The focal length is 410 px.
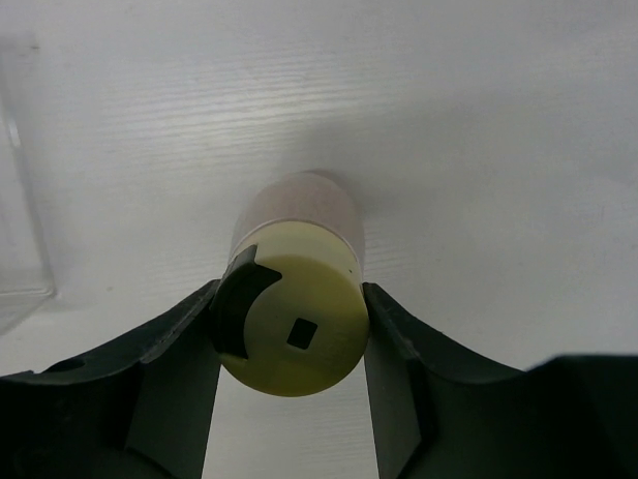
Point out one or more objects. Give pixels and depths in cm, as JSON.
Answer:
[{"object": "yellow-capped jar", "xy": [299, 211], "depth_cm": 14.5}]

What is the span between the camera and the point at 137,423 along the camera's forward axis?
7.3cm

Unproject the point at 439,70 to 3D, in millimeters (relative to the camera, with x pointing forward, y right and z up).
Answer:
(224, 67, 93)

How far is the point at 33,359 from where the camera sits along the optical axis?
0.264 m

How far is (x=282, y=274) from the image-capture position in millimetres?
112

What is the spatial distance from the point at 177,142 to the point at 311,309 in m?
0.159

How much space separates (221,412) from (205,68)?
0.221 m

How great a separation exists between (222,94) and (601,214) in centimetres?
23.6

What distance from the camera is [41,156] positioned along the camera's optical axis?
0.231 metres

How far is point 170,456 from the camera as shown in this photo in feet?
0.295

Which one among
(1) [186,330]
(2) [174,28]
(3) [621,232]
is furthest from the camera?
(3) [621,232]

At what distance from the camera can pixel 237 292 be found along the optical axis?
0.373 feet

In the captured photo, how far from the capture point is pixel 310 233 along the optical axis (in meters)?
0.127

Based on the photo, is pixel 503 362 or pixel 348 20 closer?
pixel 348 20

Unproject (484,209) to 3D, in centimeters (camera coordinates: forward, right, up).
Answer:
(24.4, 9.9, 1.8)

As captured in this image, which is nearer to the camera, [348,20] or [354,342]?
[354,342]

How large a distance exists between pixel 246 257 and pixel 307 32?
0.155m

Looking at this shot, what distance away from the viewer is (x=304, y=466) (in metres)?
0.289
